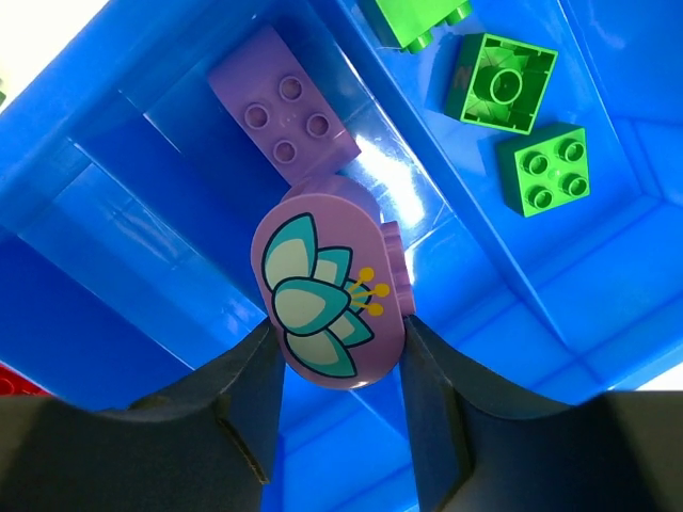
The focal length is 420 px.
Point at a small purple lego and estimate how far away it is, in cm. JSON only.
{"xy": [261, 84], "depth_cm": 15.2}
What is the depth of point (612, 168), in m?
0.203
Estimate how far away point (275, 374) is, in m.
0.124
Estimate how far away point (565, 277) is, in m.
0.204
